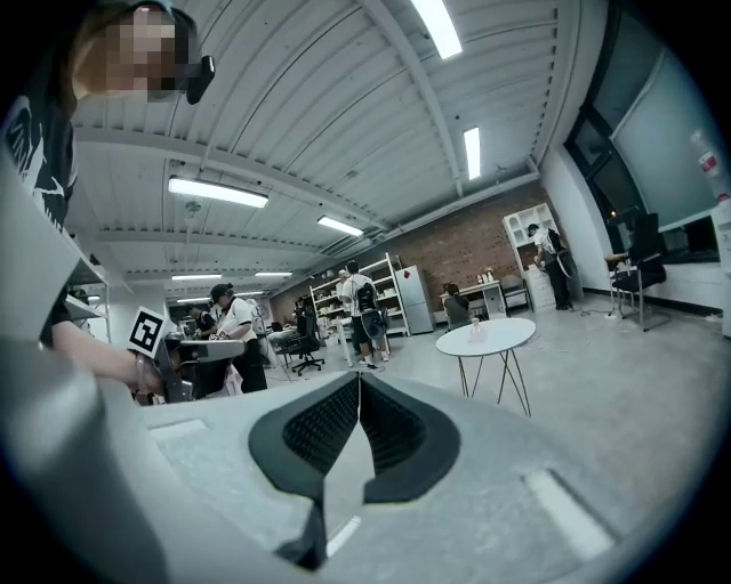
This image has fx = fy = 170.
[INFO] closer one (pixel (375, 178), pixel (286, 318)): Pixel (375, 178).
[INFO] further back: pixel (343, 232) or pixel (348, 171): Pixel (343, 232).
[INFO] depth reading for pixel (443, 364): 1.92 m.
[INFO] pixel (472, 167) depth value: 2.07 m.
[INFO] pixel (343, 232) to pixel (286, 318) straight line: 3.24 m.
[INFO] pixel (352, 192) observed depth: 2.79 m.
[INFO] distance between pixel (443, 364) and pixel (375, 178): 2.92 m.
